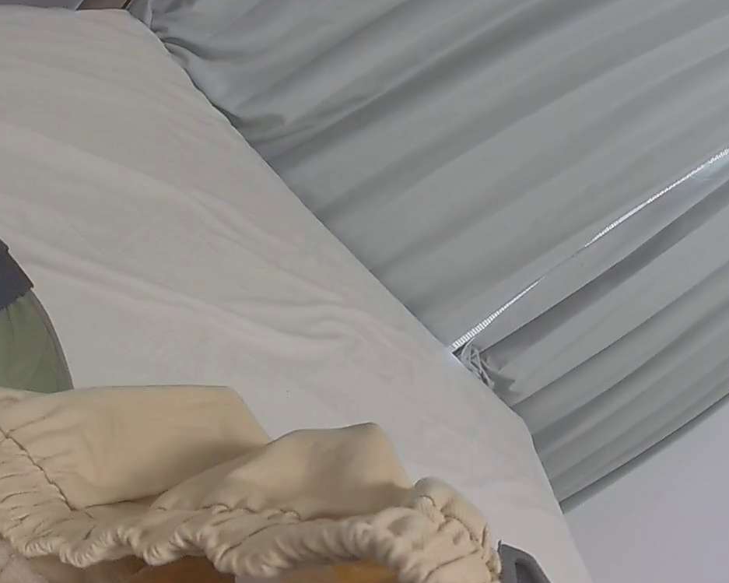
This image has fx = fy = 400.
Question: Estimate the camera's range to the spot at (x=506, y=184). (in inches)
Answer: 45.1in.

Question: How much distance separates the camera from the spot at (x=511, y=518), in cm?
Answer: 82.3cm.

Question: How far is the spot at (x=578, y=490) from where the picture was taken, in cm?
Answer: 180.4cm.

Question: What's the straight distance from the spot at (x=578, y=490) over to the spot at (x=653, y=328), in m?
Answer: 1.042m.

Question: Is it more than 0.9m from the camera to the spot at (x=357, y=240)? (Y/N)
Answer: Y.

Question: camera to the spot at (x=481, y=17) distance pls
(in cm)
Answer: 94.8cm.

